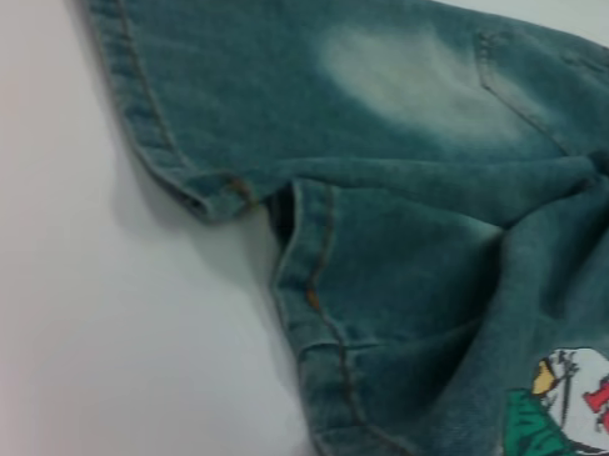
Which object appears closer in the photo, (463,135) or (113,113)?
(113,113)

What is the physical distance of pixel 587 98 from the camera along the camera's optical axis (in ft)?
1.609

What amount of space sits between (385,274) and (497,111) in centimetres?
20.0

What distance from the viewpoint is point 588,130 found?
47.9 cm

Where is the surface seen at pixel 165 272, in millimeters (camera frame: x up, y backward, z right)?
(-15, -251, -45)

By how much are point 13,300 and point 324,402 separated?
0.317 ft

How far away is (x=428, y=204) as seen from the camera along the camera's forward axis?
0.312 metres

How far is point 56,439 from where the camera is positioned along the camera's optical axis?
0.198 m

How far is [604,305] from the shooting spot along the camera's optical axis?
0.327 m

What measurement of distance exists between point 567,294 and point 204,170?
0.524 feet

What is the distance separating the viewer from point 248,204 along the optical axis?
266 mm

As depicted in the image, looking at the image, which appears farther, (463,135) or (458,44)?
(458,44)

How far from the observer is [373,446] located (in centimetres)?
22.8

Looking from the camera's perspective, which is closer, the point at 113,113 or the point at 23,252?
the point at 23,252

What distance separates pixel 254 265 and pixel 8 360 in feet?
0.300

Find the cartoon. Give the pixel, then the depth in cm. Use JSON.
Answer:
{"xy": [595, 417], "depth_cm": 29.8}

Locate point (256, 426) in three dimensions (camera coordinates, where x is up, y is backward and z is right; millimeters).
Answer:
(-59, -227, -14)

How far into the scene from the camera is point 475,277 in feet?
1.024
